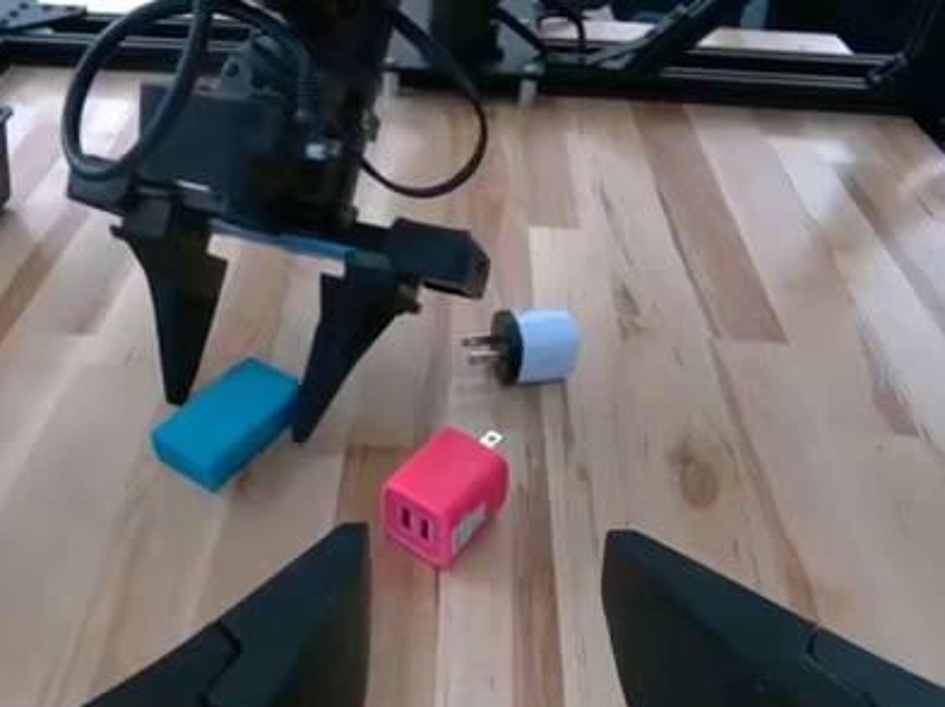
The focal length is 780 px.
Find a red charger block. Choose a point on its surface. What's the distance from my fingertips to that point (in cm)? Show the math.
Where the fingertips would meet: pixel (490, 575), depth ~ 11.0 cm
Red charger block: pixel (443, 494), depth ~ 29.5 cm
Forward = object depth - fingertip depth = 29.5 - 11.0 = 18.5 cm
Right of the fingertips ~ -0.1 cm
Down from the fingertips ~ 0.2 cm
Straight-line distance = sqrt(forward**2 + right**2 + down**2) = sqrt(18.5**2 + (-0.1)**2 + 0.2**2) = 18.5 cm
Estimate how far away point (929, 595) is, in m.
0.31
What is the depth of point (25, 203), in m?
0.49
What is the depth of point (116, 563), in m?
0.31
